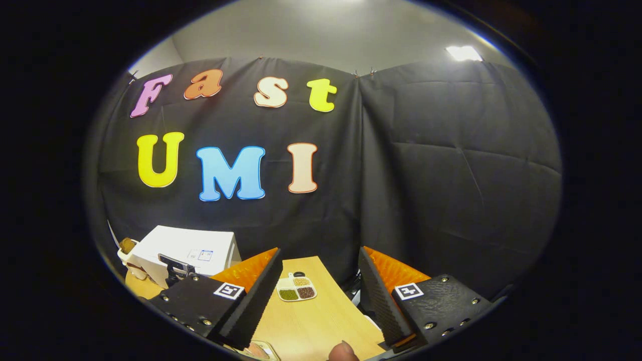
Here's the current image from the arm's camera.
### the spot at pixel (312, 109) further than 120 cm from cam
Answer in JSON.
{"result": false}

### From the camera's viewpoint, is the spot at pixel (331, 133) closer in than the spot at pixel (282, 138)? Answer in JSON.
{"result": false}

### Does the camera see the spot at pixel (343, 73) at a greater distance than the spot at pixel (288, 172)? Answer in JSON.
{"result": true}

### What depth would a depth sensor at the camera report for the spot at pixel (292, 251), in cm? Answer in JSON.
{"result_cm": 78.5}

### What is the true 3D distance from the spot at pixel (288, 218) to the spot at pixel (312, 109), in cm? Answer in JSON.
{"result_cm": 68.3}

